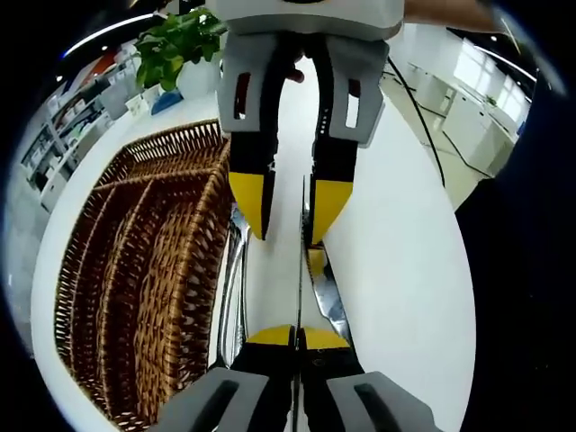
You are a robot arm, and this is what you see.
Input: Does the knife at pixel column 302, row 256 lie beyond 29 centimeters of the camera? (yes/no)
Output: No
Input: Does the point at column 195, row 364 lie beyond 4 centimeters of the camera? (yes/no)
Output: Yes
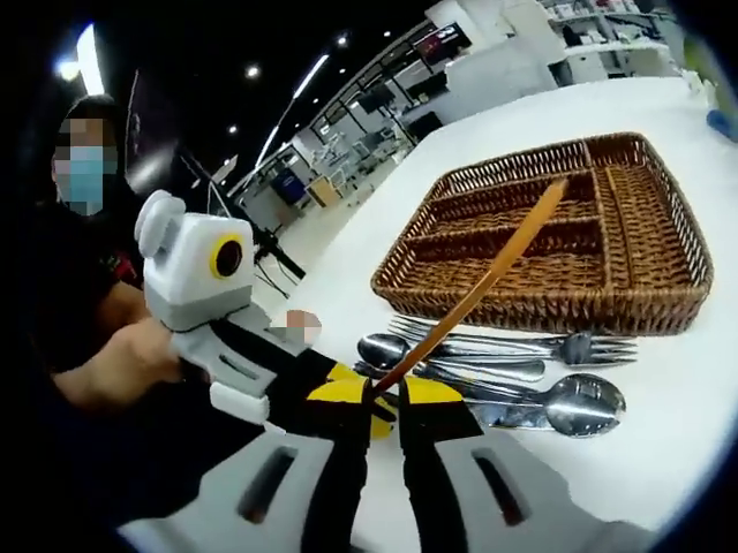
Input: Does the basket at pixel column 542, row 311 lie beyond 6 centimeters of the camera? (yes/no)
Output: Yes
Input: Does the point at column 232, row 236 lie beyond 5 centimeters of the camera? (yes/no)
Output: Yes
